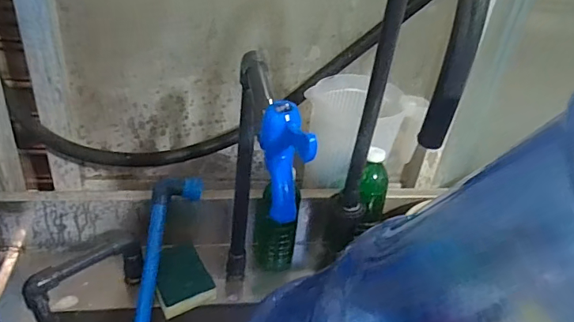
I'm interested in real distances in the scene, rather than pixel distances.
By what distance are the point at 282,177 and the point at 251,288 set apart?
436mm

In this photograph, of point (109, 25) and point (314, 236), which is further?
point (314, 236)

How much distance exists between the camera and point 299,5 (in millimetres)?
705

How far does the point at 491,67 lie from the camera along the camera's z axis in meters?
0.78

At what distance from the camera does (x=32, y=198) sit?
0.68 m

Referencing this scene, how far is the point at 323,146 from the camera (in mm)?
732

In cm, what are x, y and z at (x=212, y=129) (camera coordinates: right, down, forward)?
(-13.0, -5.4, 81.5)

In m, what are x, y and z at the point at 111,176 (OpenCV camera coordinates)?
(-0.317, 0.028, 0.843)

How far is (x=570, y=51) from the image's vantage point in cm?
68.4

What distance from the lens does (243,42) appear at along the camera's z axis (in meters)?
0.73

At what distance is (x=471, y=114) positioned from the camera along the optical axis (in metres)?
0.80

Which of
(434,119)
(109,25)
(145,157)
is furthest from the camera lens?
(145,157)

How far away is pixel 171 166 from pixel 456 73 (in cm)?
62.4

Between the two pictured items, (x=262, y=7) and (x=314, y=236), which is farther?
(x=314, y=236)

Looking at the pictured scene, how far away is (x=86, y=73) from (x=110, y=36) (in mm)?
80

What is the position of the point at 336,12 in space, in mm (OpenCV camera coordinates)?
(76, -230, 722)

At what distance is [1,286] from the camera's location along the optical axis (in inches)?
26.22

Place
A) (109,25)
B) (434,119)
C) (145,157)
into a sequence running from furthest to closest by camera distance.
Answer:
(145,157) > (109,25) > (434,119)

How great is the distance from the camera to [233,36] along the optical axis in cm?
72.0

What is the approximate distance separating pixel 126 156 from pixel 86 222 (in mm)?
121

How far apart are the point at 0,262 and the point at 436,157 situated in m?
0.73

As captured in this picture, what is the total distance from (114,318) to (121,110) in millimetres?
391
